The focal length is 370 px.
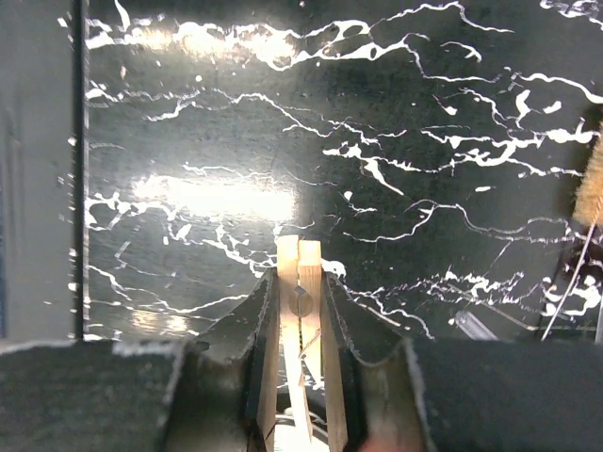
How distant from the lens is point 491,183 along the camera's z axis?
10.23 inches

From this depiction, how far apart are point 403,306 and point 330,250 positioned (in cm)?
7.2

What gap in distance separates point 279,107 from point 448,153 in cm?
12.2

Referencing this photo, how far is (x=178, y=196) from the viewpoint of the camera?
10.80 inches

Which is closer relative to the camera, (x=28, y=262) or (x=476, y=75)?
(x=476, y=75)

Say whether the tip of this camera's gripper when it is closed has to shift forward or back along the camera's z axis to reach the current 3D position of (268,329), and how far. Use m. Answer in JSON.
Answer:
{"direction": "back", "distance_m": 0.058}

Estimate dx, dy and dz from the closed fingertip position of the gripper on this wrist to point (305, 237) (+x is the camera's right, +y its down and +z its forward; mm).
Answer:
(2, -14, 126)

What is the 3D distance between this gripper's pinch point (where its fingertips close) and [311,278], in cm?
1.1

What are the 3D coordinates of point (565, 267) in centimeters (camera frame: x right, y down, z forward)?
(19.2, 2.8, 26.9)

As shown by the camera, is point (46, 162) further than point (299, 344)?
Yes

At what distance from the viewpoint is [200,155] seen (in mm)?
267

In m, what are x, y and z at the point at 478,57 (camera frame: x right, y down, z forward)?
(0.116, -0.115, 0.244)

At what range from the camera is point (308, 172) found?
26.6 cm

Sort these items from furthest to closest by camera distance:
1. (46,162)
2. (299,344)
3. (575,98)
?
1. (46,162)
2. (575,98)
3. (299,344)

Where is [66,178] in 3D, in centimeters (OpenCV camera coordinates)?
(-17.9, -3.9, 27.4)

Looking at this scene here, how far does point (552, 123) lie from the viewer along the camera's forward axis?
250mm

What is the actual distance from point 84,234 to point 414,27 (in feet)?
0.929

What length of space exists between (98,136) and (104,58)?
0.177ft

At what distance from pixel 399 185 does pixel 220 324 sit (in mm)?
201

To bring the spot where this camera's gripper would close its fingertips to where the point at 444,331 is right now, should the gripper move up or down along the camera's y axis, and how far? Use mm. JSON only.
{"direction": "down", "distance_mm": 59}

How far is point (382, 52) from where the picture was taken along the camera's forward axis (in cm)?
24.7

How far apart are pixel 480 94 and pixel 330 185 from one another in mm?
119

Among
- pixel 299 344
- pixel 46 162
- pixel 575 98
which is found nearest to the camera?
pixel 299 344

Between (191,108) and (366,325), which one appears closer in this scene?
(366,325)

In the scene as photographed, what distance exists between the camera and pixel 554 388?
0.103 ft

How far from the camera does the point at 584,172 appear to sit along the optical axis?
0.835 ft

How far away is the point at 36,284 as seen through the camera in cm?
29.2
